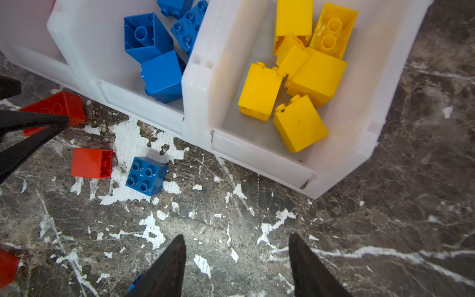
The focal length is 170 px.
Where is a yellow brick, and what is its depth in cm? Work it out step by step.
Location: (297, 121)
Edges: (287, 105), (310, 144)
Span in pixels = √((310 - 287)² + (144 - 105)²) = 45 px
Physical span ≈ 3.9 cm
Distance = focal length × physical span / span in pixels = 170 × 3.9 / 45 = 14.7 cm
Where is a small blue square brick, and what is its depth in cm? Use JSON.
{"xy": [147, 173], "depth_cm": 17.8}
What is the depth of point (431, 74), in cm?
16.9
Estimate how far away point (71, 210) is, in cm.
21.2
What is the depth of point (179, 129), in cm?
16.0
